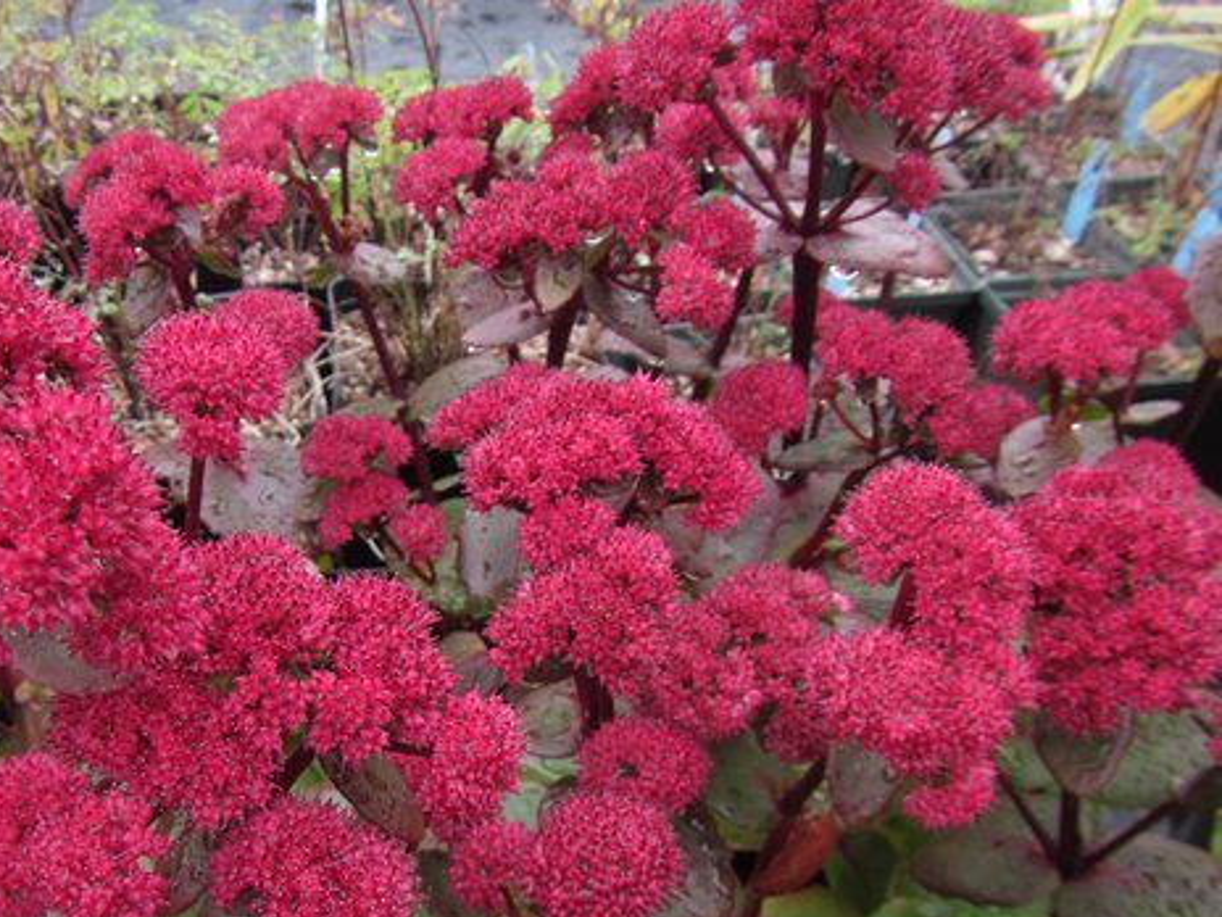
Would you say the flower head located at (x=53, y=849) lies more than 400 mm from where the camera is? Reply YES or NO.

NO.

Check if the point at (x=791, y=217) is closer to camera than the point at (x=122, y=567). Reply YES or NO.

NO.

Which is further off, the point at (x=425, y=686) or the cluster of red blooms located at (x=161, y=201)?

The cluster of red blooms located at (x=161, y=201).

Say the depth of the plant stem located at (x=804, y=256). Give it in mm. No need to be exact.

About 500 mm.

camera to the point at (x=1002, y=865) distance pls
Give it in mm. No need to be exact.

About 452 mm.

